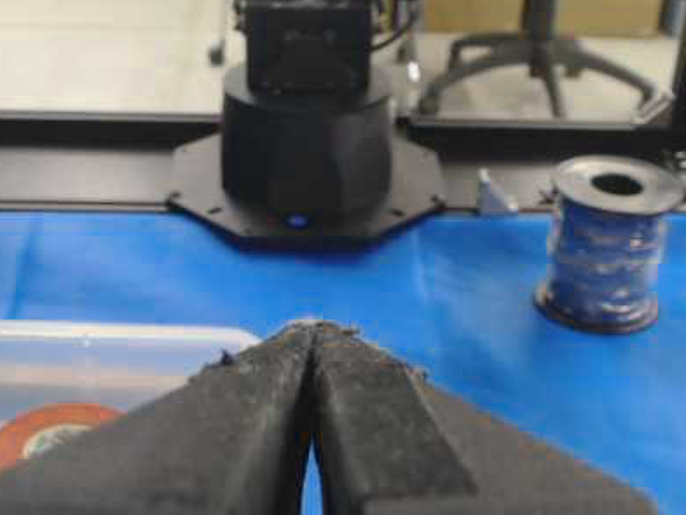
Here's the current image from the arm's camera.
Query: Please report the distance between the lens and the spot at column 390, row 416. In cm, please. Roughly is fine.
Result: About 12 cm
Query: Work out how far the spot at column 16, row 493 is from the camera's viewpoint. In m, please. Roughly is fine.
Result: About 0.09 m
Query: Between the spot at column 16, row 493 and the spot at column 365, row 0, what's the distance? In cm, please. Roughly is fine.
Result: About 62 cm
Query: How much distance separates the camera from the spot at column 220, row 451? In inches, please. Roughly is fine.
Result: About 4 in
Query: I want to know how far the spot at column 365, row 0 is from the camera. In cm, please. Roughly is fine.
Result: About 68 cm
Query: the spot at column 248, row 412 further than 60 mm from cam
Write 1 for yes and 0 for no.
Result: 1
